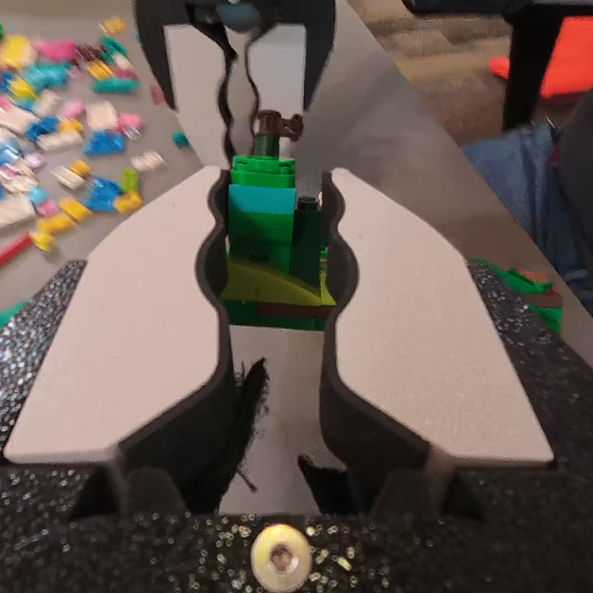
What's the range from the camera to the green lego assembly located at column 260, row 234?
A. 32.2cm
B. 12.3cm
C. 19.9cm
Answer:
B.
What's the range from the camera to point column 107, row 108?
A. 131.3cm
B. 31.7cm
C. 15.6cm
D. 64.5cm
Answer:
B.
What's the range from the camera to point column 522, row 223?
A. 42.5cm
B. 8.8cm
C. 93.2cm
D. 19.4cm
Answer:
A.
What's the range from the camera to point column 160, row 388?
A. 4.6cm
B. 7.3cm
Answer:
B.
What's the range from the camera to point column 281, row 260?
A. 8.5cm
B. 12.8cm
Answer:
B.
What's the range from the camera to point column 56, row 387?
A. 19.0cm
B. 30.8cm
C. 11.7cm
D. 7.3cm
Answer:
D.
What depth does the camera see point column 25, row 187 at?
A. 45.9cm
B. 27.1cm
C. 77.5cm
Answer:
B.
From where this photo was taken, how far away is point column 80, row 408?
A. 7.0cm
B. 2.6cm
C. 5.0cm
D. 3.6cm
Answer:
A.
